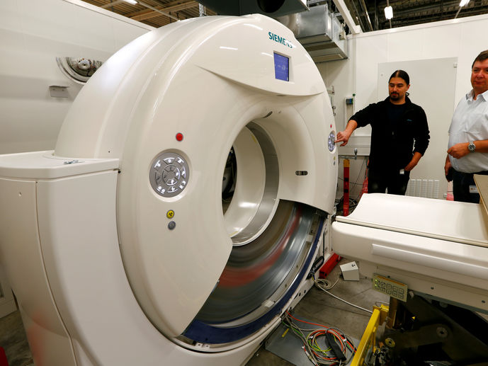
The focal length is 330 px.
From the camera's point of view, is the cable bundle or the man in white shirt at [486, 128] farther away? The man in white shirt sits farther back.
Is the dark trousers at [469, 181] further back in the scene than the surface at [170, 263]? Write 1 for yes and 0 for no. 1
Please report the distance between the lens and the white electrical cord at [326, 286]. It's roughly 2.29 m from the lens.
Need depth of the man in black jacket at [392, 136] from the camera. Close to 2.56 m.
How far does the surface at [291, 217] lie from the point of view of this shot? The surface at [291, 217] sits about 1.92 m away.
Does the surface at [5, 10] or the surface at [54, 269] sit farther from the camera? My answer is the surface at [5, 10].
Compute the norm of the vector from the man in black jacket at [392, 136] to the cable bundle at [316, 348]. approx 1.62 m
